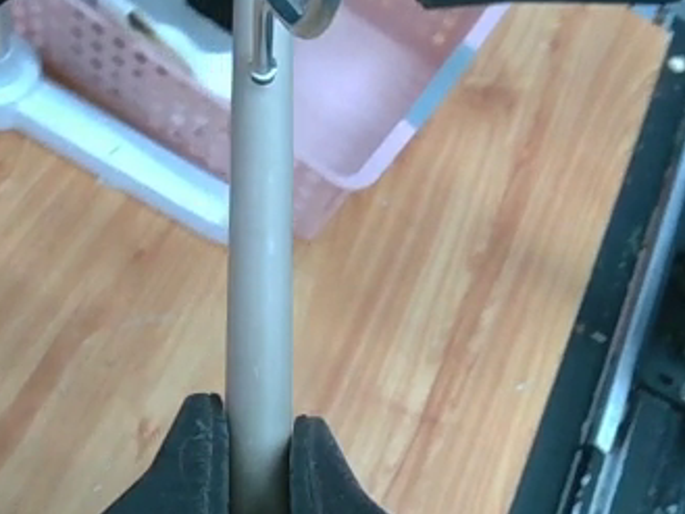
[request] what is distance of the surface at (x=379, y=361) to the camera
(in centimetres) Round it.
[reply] 54 cm
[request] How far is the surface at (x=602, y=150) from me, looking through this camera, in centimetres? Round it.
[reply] 68 cm
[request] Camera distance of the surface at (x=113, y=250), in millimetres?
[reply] 521 mm
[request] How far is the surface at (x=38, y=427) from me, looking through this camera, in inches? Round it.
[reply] 18 in
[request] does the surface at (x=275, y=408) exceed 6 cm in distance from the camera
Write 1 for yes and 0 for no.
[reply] 1
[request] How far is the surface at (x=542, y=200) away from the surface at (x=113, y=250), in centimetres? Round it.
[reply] 30 cm
